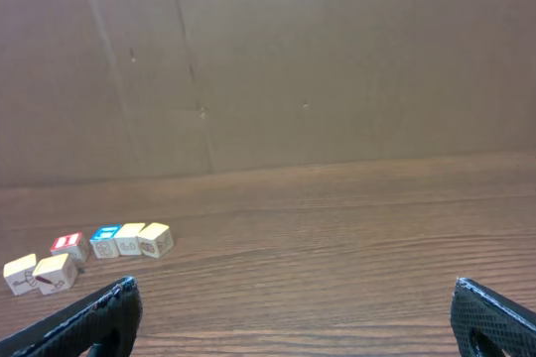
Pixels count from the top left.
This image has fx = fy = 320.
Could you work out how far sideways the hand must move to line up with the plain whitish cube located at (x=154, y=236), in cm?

17.9 cm left

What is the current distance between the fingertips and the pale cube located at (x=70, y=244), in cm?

42.0 cm

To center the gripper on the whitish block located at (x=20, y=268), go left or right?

left

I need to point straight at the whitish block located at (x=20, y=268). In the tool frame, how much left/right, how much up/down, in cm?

31.7 cm left, 17.7 cm down

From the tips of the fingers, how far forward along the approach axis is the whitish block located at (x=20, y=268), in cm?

21.7 cm

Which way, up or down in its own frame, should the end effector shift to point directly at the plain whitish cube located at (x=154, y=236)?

down

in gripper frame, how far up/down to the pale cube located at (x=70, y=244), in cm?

17.4 cm down

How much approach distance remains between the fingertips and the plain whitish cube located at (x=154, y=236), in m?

0.265 m

